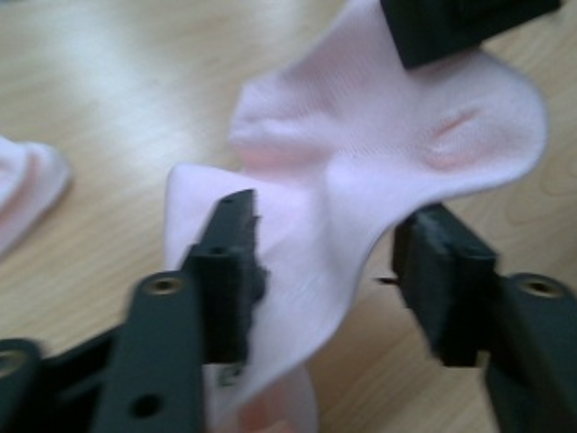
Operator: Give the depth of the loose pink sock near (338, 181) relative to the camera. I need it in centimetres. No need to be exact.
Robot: Approx. 10 centimetres.
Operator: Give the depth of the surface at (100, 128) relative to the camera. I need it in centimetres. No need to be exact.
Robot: Approx. 24 centimetres.
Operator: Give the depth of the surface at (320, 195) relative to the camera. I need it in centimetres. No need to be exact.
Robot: Approx. 12 centimetres.
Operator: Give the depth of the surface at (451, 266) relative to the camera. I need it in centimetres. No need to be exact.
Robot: Approx. 7 centimetres.
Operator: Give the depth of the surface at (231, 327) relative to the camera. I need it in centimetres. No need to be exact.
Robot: Approx. 8 centimetres.
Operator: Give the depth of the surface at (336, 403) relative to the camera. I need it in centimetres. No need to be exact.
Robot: Approx. 13 centimetres.
